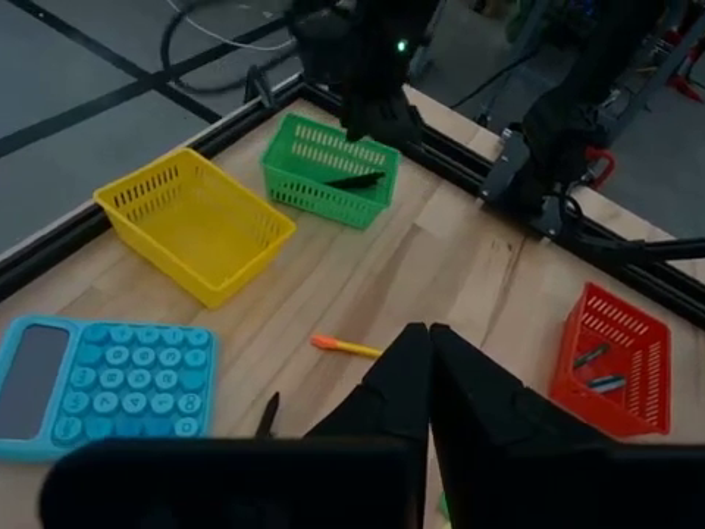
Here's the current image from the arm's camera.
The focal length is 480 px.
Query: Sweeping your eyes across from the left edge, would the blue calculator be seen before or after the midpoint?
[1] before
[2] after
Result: 1
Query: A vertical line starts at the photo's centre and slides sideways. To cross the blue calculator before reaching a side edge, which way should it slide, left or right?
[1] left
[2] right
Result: 1
